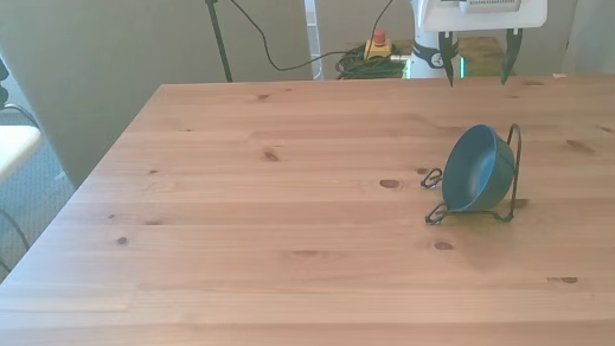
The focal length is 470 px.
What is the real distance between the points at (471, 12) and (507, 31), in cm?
6.9
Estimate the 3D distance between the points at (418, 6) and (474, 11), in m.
0.085
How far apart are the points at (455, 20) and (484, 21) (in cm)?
4.4
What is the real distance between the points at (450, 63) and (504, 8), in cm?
11.7
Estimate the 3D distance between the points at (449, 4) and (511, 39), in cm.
11.7
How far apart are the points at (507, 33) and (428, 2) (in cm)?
13.8
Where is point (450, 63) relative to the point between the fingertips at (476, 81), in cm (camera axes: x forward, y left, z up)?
-2.5, 4.8, 2.7
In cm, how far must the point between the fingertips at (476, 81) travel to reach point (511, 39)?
8.9
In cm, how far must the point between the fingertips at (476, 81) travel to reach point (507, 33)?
9.5
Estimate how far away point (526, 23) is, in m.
0.714
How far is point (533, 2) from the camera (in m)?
0.700
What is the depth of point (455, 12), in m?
0.711
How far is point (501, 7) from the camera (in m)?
0.705
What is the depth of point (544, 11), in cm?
70.4
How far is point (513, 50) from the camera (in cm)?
74.3
